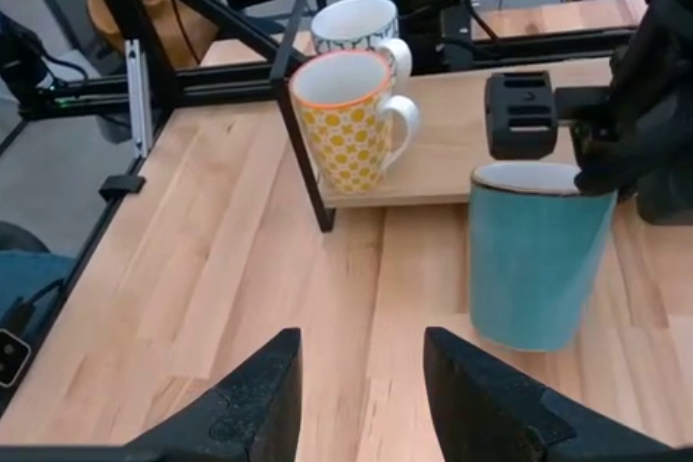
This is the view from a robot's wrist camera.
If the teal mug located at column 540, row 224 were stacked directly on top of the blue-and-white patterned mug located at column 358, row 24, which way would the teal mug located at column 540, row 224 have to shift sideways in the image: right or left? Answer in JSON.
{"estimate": "left"}
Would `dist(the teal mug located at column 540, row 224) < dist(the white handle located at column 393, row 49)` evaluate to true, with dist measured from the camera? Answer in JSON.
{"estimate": "yes"}
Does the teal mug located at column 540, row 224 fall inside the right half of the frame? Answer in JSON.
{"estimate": "yes"}
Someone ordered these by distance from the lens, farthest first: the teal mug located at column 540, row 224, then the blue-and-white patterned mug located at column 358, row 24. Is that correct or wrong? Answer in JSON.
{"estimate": "wrong"}
